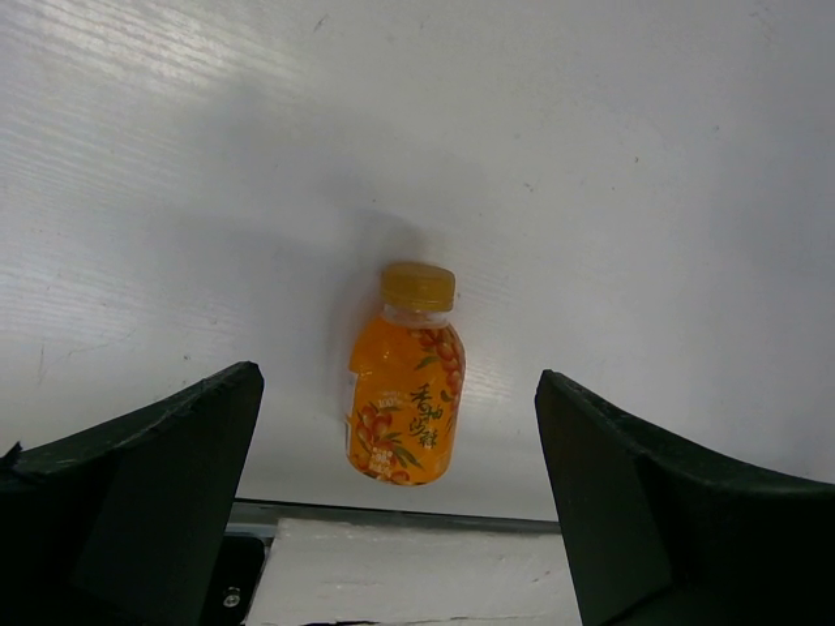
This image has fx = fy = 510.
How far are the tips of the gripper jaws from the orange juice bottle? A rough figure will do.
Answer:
4 inches.
